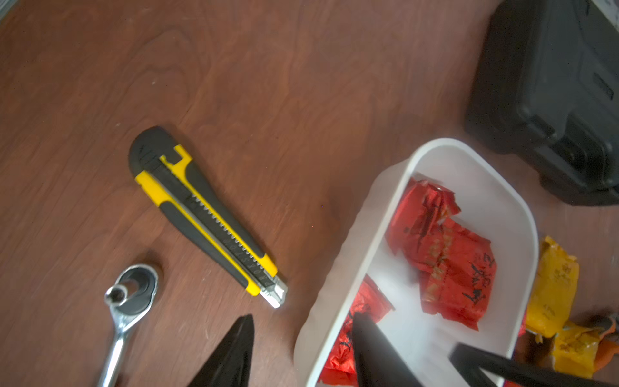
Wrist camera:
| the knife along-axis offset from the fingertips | 3.3 in |
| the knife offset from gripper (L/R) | left: 3.0 in |
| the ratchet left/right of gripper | left |
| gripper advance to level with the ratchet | 1.6 in |
